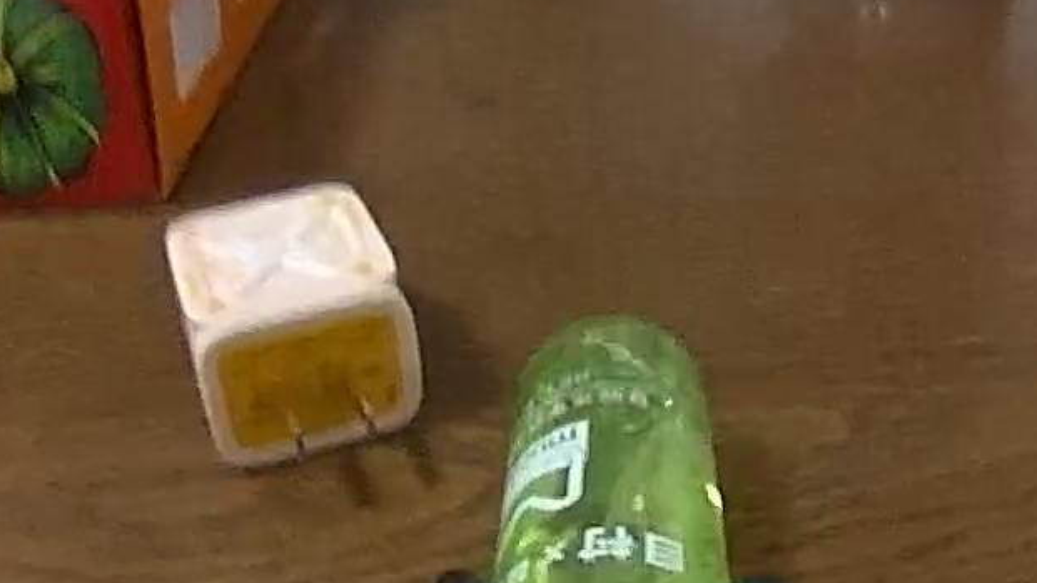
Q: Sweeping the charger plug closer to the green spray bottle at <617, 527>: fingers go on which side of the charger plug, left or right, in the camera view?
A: left
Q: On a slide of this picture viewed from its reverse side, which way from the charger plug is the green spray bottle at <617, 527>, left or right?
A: left
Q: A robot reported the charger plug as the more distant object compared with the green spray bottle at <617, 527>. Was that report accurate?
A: yes
